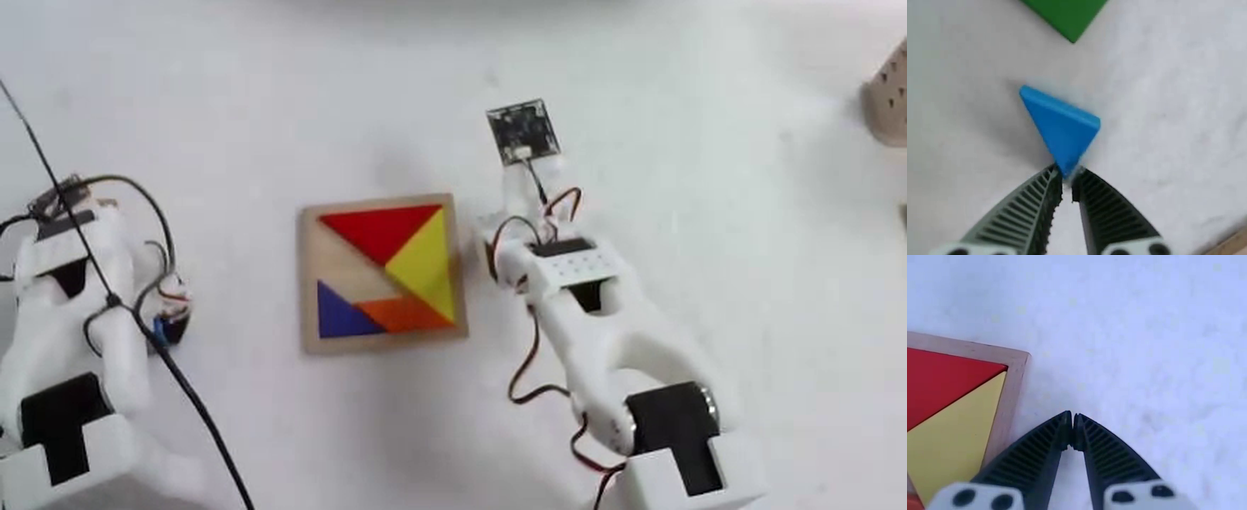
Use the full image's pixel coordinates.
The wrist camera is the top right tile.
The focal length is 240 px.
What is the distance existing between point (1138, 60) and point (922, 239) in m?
0.154

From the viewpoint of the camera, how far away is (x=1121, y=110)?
102mm

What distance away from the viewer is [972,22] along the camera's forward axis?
8.7 centimetres

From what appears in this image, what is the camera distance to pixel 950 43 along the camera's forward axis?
0.298ft

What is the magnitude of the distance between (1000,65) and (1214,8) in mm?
80

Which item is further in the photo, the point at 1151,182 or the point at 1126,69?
the point at 1151,182

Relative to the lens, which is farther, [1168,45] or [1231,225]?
[1231,225]

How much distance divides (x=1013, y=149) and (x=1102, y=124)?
1.66 inches

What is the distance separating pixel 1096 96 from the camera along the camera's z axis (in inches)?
3.92

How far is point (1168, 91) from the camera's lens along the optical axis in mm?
98

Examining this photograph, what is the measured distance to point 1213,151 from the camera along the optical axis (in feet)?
0.366

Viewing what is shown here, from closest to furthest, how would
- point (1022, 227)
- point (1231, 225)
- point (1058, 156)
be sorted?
point (1022, 227) < point (1058, 156) < point (1231, 225)

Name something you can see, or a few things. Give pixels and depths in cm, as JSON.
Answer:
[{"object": "light blue triangle", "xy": [1062, 125], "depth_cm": 9.6}]

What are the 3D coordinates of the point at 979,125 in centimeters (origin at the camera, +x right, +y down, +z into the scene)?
(-4.3, -0.1, 10.7)

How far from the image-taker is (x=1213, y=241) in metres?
0.142

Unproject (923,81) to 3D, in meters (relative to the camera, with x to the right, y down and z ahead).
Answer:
(-0.061, -0.018, 0.098)

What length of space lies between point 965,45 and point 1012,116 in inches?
1.27

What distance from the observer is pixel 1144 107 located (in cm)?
10.2
